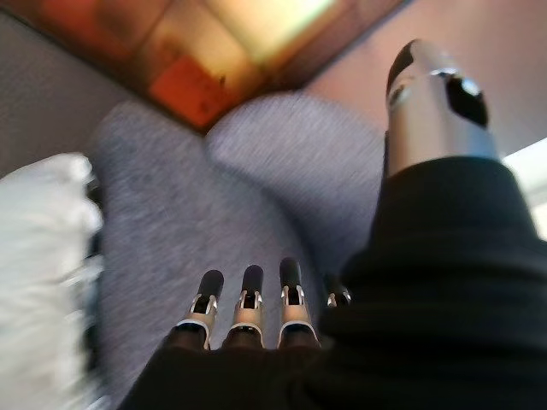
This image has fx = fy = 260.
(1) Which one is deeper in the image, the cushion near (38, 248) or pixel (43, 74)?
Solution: Pixel (43, 74)
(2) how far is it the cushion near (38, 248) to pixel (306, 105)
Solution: 51 cm
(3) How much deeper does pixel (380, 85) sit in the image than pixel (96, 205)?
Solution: 57 cm
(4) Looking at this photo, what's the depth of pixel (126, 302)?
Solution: 32 cm
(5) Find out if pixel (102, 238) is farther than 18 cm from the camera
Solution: Yes
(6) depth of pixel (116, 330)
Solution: 31 cm
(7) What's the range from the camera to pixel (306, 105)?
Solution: 56 cm
